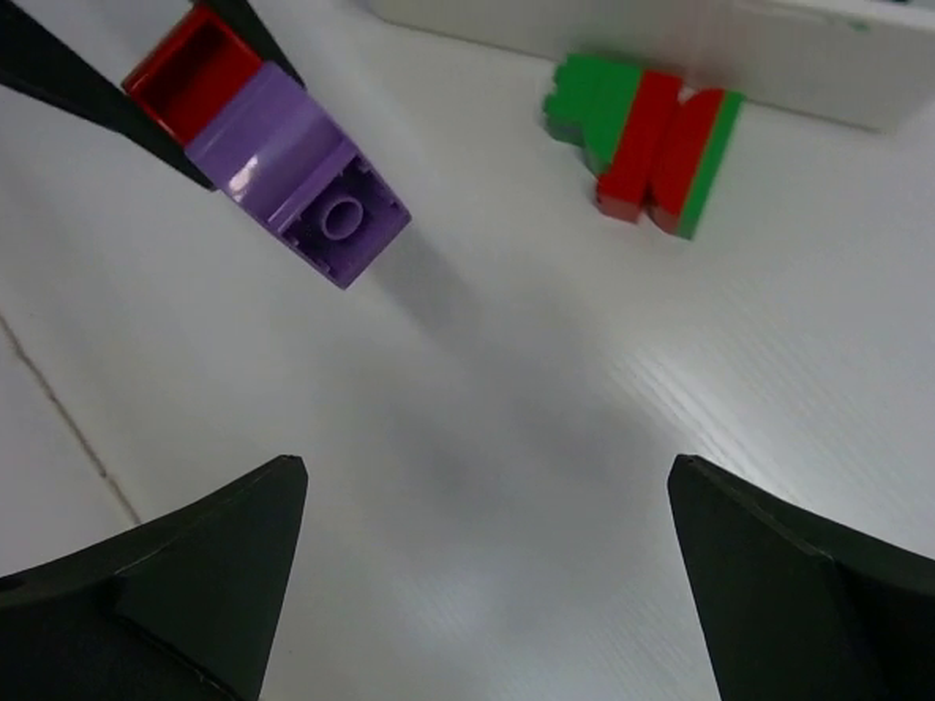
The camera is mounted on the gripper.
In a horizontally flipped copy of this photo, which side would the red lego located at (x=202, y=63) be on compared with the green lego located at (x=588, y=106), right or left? right
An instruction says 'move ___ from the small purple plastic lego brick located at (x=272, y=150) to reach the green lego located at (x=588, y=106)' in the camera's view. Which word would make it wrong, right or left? left
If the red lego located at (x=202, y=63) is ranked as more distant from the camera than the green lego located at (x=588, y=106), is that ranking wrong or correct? wrong
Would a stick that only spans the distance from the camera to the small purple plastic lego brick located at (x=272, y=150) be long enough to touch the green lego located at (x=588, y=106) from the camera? no
